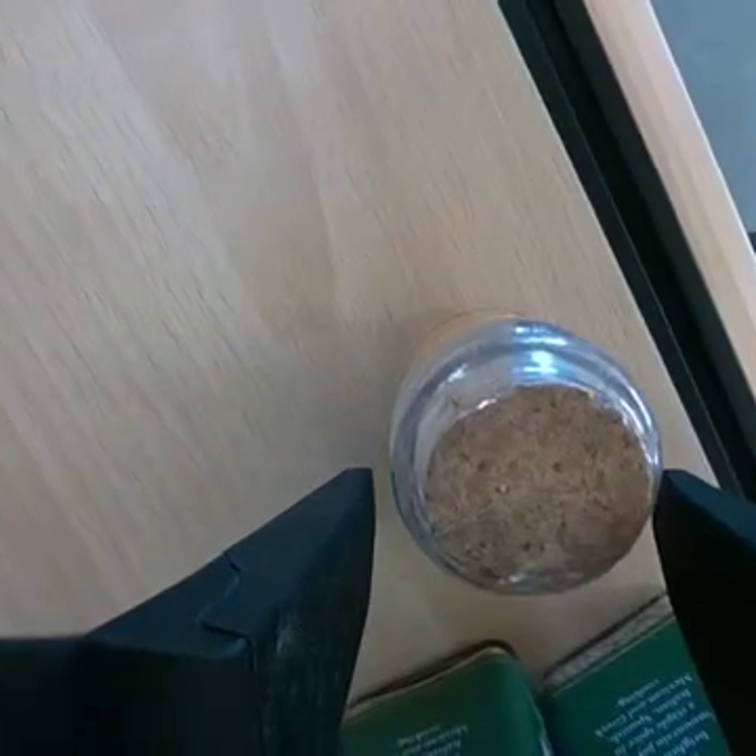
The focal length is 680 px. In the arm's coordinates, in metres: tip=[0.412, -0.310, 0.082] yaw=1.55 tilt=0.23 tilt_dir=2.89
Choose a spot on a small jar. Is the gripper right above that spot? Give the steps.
Small jar: at (521, 429)
Spot straight below the gripper: (519, 496)
Offset right in the image ≈ -0.002 m
Offset up in the image ≈ 0.015 m
Image right, in the arm's axes = (cos(yaw), sin(yaw)) = (cos(1.55), sin(1.55)) = (0.021, 1.000)
Image up, in the arm's axes = (-sin(yaw), cos(yaw)) = (-1.000, 0.021)
Move = offset right × image right + offset up × image up = -0.002 × (0.021, 1.000) + 0.015 × (-1.000, 0.021) = (-0.015, -0.002) m
Goal = tip + move = (0.412, -0.310) + (-0.015, -0.002) = (0.397, -0.312) m
Length of the move = √((-0.015)² + (-0.002)²) = 0.015 m
Lined up (within 0.02 m)? 0.015 < 0.02, so yes
